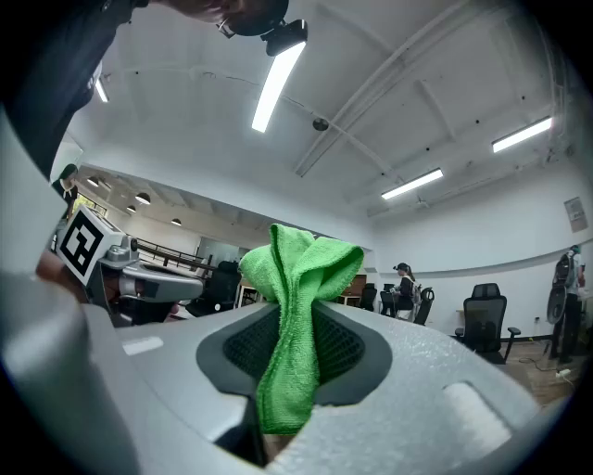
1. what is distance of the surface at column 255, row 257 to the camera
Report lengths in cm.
About 11.5 cm.
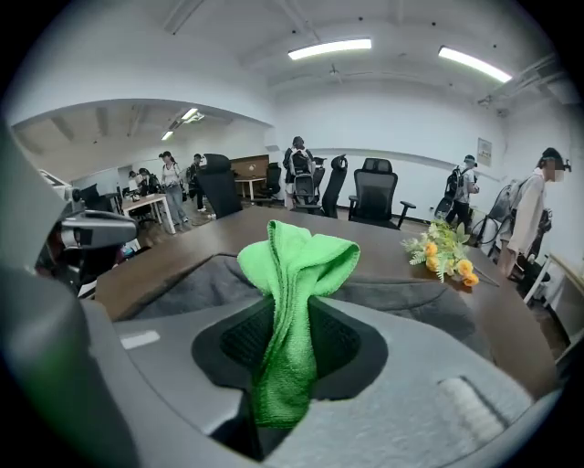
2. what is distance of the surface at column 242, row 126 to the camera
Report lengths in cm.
About 342.0 cm.
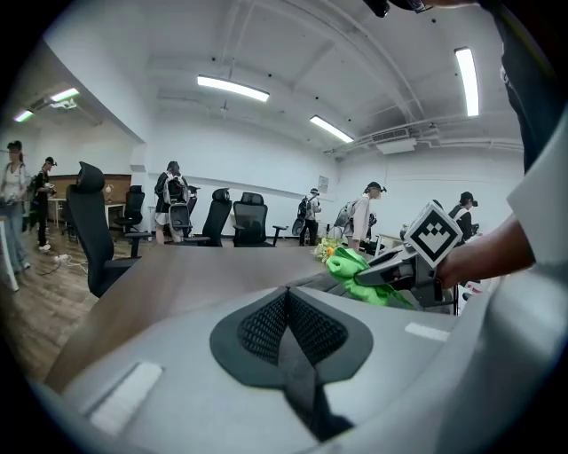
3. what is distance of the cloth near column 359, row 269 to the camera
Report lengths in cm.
About 23.5 cm.
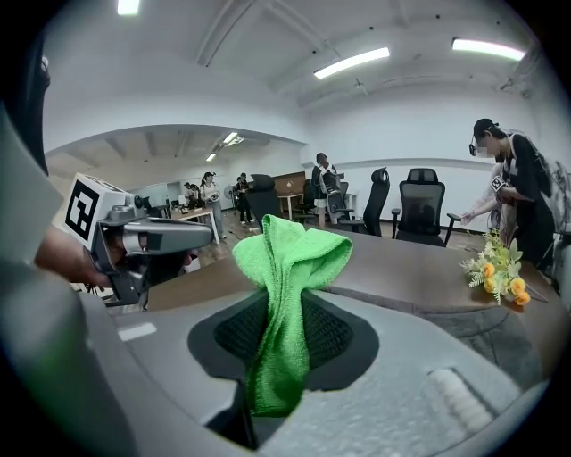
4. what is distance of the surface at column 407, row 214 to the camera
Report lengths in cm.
About 114.4 cm.
